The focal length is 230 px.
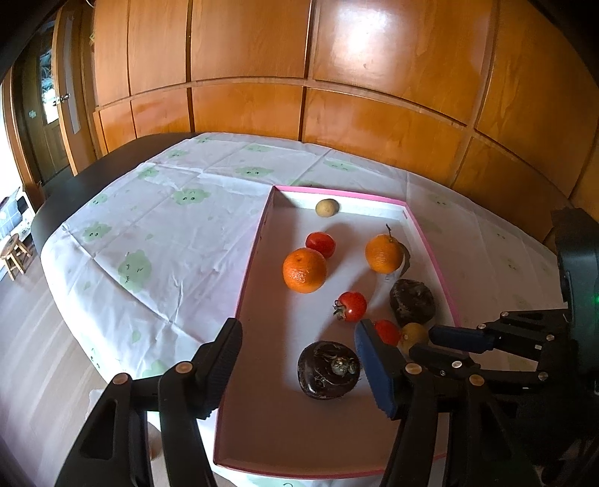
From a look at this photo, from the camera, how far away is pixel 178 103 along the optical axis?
1.779ft

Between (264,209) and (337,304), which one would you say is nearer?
(337,304)

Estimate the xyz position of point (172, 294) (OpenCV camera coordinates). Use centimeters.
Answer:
(-12.2, 3.3, 19.9)

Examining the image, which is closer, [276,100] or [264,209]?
[264,209]

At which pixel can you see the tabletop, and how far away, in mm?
(180, 240), 253 mm

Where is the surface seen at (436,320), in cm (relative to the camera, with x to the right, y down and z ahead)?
(13.9, 5.9, 19.5)

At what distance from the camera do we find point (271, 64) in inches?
15.78

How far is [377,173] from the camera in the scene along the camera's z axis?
1.365ft

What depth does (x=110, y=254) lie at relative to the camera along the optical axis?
225 mm

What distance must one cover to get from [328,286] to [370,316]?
0.163 ft

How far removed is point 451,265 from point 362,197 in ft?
0.508

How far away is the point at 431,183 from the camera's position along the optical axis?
0.431m

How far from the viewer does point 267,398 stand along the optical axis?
144 mm

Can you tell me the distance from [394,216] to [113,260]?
38.3cm

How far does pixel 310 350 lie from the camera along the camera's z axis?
0.490 ft

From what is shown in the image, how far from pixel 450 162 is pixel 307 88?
14.77 inches

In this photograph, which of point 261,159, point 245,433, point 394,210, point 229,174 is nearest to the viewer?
point 245,433

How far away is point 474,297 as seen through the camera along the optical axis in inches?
8.89
